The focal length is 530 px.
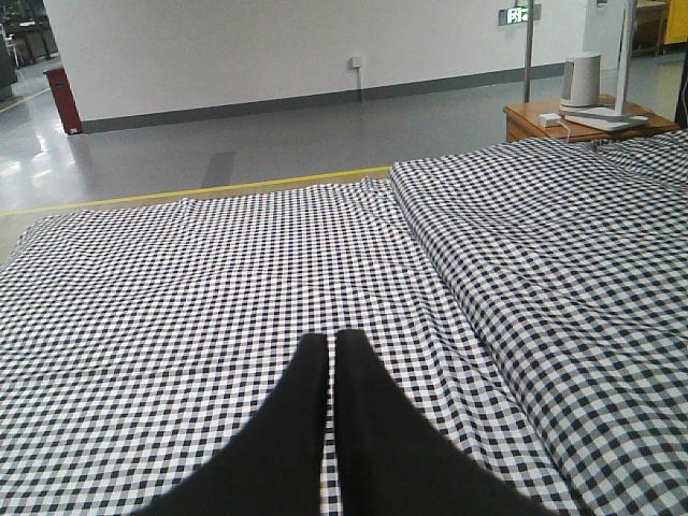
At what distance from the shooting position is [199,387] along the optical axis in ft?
2.591

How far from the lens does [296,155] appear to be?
3.563 m

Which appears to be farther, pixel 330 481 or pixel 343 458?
pixel 330 481

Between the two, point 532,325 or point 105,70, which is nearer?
point 532,325

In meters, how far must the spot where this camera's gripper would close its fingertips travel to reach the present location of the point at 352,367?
0.022

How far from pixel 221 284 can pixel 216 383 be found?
0.967ft

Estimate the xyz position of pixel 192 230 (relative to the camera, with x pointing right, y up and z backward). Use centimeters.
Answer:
(-34.8, 1.1, -132.0)

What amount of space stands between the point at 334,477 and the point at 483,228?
22.26 inches

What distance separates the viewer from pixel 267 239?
122.3 cm

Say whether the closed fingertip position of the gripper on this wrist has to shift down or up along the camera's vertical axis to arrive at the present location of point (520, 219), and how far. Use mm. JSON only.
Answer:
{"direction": "up", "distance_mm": 59}

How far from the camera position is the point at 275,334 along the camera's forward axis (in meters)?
0.887

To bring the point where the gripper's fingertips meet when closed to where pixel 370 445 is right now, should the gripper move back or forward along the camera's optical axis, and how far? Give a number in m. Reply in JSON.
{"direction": "back", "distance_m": 0.046}

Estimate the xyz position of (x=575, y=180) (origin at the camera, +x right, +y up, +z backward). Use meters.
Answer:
(0.508, 0.115, -1.123)

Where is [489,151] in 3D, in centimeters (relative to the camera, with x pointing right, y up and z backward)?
(40.6, 21.8, -138.3)

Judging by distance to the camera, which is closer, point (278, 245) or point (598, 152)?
point (278, 245)

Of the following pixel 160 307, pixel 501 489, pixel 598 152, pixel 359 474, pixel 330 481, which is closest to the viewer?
pixel 501 489

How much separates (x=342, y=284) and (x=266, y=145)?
116.11 inches

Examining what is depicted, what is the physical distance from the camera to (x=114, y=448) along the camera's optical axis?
2.296 feet

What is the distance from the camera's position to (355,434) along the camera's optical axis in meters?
0.090

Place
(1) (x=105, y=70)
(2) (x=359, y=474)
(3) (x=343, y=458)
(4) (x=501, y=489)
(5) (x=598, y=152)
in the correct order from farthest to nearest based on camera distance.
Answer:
1. (1) (x=105, y=70)
2. (5) (x=598, y=152)
3. (3) (x=343, y=458)
4. (2) (x=359, y=474)
5. (4) (x=501, y=489)

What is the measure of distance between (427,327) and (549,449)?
0.279 metres

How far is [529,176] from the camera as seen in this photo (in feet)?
3.878

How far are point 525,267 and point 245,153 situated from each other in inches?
119.89

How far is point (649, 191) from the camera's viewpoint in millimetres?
1018

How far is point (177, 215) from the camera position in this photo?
142.4 centimetres

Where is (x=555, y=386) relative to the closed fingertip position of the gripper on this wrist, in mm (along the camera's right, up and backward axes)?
(259, -147, -506)

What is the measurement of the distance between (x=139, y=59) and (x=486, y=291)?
4.400m
